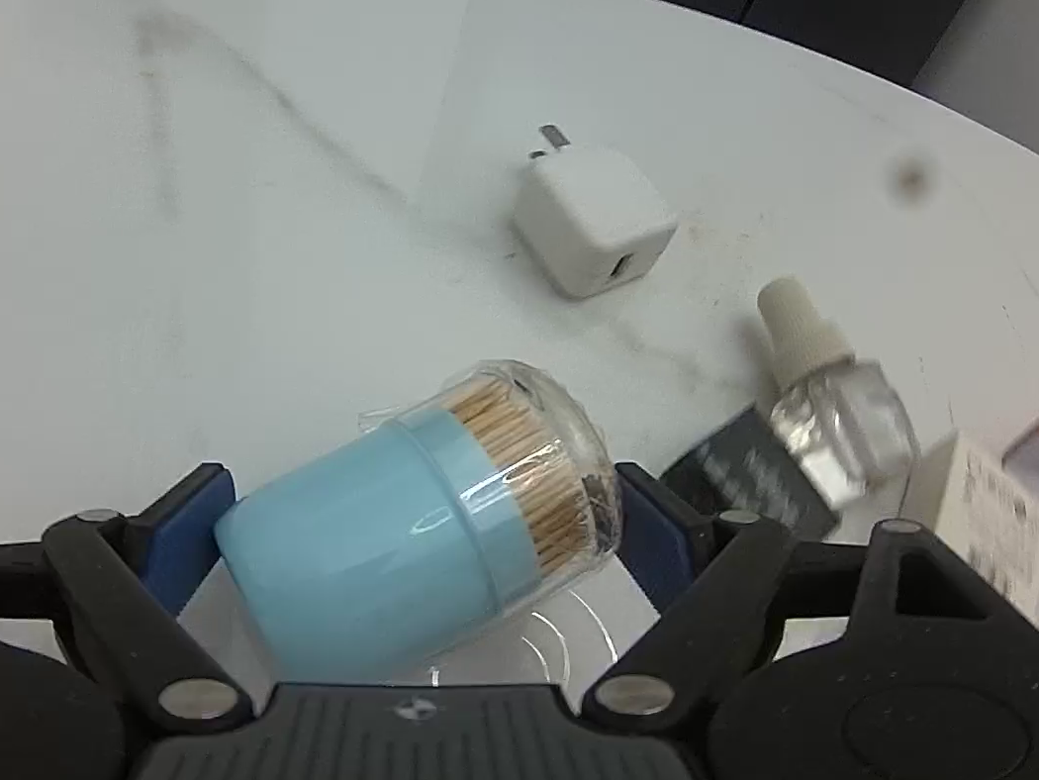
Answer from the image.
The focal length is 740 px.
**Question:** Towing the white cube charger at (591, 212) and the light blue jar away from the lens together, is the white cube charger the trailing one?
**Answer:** No.

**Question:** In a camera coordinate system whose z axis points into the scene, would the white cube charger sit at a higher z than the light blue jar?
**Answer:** Yes.

